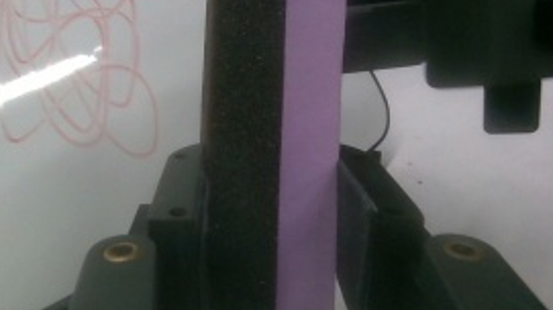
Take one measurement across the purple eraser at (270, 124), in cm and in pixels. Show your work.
Real span ≈ 2.6 cm
Endpoints: (203, 122), (340, 128)
Span in the image = √((340 − 203)² + (128 − 122)²) = 137 px
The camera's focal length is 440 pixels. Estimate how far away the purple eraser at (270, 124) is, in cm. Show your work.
Depth = focal length × real span ÷ span in the image = 440 × 2.6 ÷ 137 = 8.4 cm
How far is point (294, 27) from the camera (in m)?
0.082
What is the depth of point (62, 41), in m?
0.201
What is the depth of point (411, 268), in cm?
7.0
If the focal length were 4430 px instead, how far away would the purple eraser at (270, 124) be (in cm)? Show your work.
Depth = focal length × real span ÷ span in the image = 4430 × 2.6 ÷ 137 = 84.1 cm
